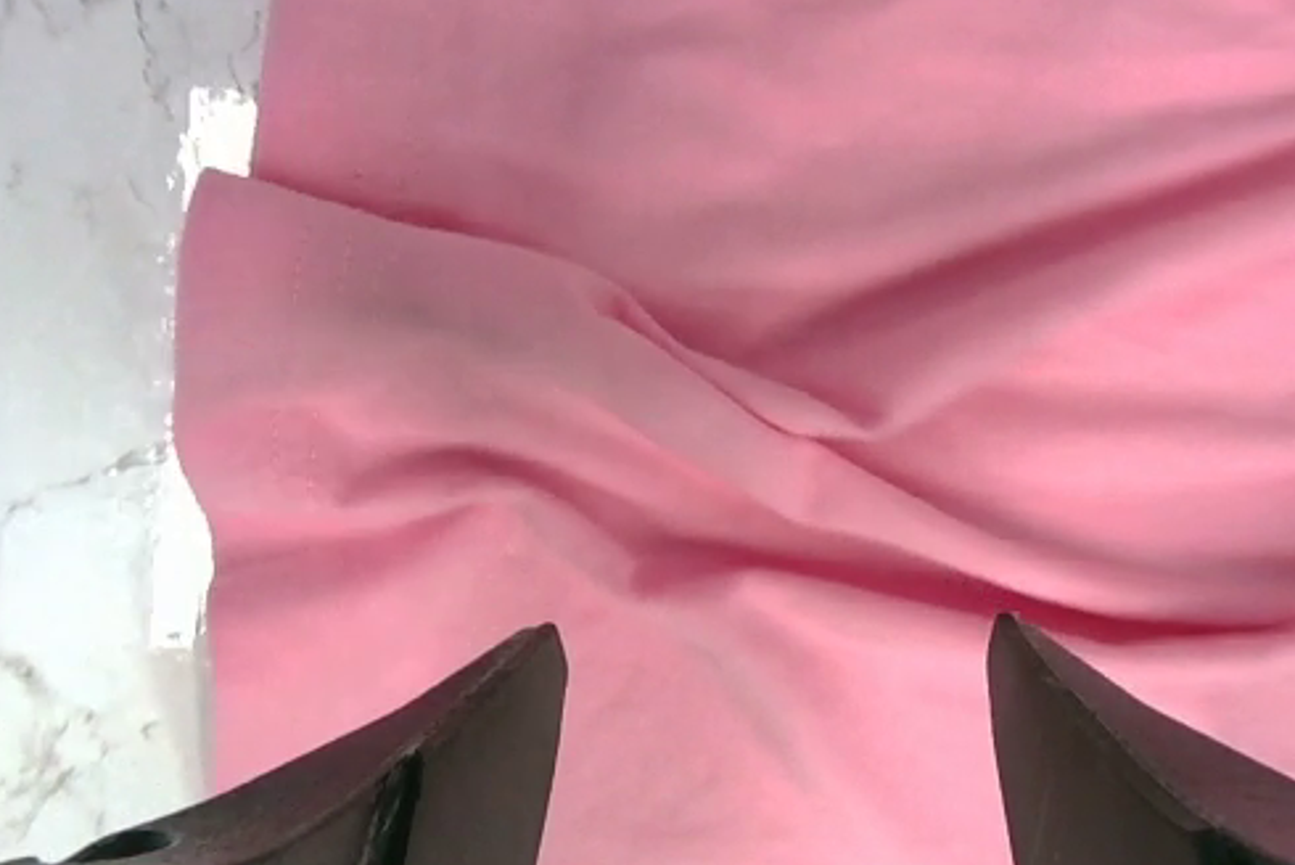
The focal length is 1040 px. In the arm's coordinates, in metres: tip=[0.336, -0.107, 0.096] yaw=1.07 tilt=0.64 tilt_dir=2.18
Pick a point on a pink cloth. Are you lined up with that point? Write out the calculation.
Pink cloth: at (762, 287)
Where the gripper would land if it went straight down: (661, 503)
Error right in the picture ≈ 0.023 m
Error up in the picture ≈ 0.044 m
Picture right, in the arm's axes = (cos(yaw), sin(yaw)) = (cos(1.07), sin(1.07)) = (0.480, 0.877)
Picture up, in the arm's axes = (-sin(yaw), cos(yaw)) = (-0.877, 0.480)
Move = error right * picture right + error up * picture up = 0.023 * (0.480, 0.877) + 0.044 * (-0.877, 0.480) = (-0.028, 0.041) m
New position = tip + move = (0.336, -0.107) + (-0.028, 0.041) = (0.308, -0.066) m
Length of the move = sqrt((-0.028)^2 + 0.041^2) = 0.050 m
Lined up (within 0.02 m)? 0.050 >= 0.02, so no
